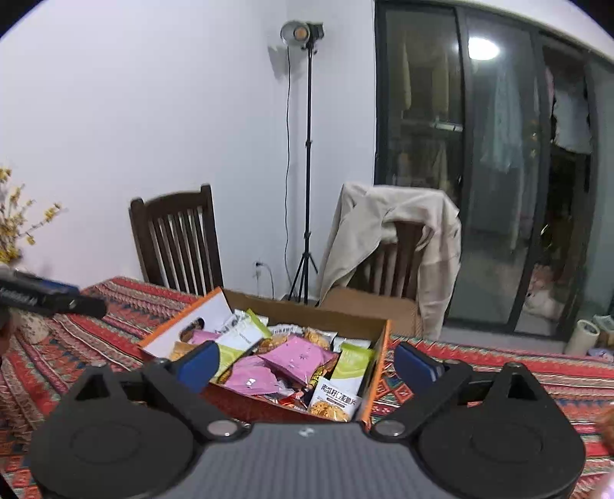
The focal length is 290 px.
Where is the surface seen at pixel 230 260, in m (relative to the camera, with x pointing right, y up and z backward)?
(-0.383, 0.083, -1.370)

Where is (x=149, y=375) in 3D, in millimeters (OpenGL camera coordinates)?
(-50, -31, -75)

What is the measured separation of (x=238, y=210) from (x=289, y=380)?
113.0 centimetres

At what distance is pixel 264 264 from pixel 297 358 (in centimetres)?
132.0

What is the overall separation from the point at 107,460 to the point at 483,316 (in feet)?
7.250

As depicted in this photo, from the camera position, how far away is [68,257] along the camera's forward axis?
1.935ft

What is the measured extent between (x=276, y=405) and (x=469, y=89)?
1965 millimetres

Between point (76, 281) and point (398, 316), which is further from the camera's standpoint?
point (398, 316)

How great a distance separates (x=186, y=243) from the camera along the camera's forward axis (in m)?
1.028

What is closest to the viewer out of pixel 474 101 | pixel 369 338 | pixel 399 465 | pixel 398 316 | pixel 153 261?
pixel 399 465

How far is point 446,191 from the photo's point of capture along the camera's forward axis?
1663 millimetres

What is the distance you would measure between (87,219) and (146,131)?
0.362 meters

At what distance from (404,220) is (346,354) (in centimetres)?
78.3

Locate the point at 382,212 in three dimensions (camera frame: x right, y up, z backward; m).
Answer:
(0.289, 0.254, -1.072)

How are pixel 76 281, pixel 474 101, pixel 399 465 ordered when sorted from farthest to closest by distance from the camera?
pixel 474 101 > pixel 76 281 > pixel 399 465

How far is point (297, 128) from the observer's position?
1534mm

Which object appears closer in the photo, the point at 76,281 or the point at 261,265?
the point at 76,281

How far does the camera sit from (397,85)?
148.2 cm

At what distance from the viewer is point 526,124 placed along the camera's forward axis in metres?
1.325

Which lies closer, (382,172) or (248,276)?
(248,276)

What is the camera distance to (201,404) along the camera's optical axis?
0.210 ft

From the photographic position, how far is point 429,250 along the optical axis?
103.2 cm

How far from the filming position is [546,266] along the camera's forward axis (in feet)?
8.322
